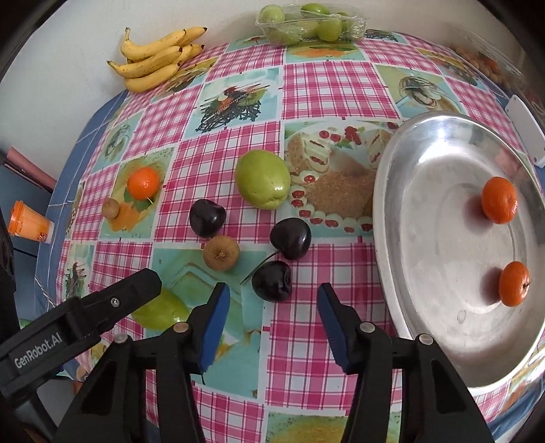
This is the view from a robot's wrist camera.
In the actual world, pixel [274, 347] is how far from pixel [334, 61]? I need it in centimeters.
32.5 cm.

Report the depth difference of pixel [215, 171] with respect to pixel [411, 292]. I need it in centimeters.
6.9 cm.

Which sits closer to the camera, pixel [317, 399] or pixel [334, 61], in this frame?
Pixel [317, 399].

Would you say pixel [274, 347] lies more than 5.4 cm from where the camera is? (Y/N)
Y.

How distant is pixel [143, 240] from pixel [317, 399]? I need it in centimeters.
20.9 cm.

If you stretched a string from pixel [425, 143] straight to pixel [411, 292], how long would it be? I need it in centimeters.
12.1 cm.

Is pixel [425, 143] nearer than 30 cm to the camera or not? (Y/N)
Y.

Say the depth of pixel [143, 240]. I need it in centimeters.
18.5 cm.

